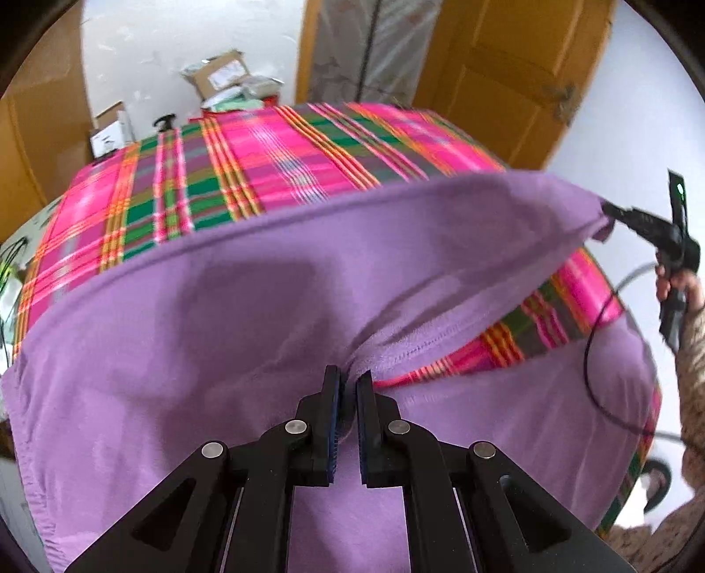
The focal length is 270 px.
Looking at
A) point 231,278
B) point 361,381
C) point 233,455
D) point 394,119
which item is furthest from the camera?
point 394,119

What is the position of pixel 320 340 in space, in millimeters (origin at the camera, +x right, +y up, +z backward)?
(-18, -21, -158)

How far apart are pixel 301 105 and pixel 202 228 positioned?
1.168ft

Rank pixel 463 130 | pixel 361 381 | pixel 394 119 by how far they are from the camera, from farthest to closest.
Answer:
pixel 463 130 > pixel 394 119 > pixel 361 381

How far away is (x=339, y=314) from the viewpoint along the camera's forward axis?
168 mm

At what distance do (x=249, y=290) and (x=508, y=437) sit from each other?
0.197 m

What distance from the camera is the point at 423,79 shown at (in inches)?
48.25

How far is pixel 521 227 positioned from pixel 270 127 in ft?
1.190

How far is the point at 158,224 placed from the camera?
200 mm

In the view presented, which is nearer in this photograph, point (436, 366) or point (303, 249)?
point (436, 366)

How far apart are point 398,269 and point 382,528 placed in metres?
0.169

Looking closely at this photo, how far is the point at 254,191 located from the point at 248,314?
0.141m

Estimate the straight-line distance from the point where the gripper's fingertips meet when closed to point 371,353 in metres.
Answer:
0.022

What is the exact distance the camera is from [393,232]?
21.8 cm

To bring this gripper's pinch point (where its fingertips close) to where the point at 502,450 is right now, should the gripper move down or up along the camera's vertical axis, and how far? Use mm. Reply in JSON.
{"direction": "down", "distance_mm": 59}

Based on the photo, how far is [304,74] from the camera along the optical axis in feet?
2.873

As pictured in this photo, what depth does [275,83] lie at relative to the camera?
29.00 inches

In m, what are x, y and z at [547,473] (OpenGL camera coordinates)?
(0.140, -0.121, -0.127)

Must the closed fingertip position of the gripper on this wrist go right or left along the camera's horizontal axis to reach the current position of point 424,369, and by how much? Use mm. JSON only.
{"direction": "right", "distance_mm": 48}

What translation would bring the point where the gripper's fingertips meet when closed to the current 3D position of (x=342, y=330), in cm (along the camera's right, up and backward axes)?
(-0.5, 1.9, -3.2)

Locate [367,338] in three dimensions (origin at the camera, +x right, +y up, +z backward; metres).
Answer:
(0.010, -0.020, -0.159)

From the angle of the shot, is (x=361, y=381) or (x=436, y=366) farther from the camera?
(x=436, y=366)

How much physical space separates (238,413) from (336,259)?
12.1cm

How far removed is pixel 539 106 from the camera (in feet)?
2.188

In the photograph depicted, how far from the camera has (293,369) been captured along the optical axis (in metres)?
0.146

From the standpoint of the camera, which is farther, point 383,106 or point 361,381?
point 383,106

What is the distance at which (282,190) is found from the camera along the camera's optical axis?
241 millimetres
